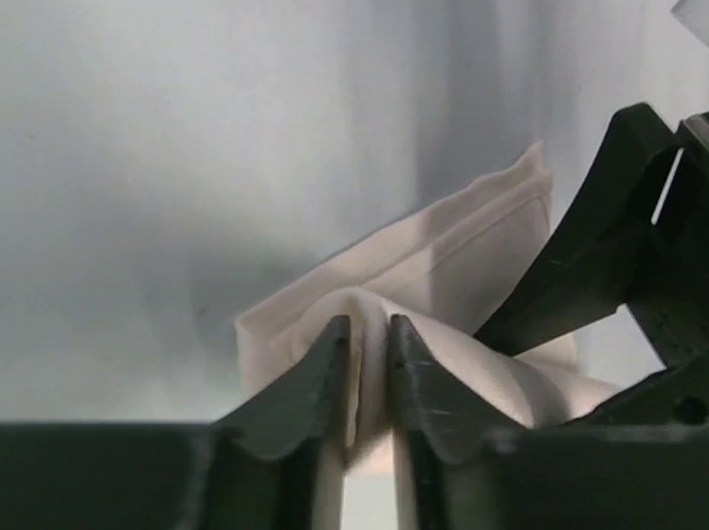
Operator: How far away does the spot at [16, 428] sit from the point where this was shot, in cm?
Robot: 3.6
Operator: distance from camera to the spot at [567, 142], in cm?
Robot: 26.8
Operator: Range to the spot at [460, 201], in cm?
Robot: 21.5
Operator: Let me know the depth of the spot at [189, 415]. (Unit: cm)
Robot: 15.3
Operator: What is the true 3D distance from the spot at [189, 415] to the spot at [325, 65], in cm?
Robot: 10.4
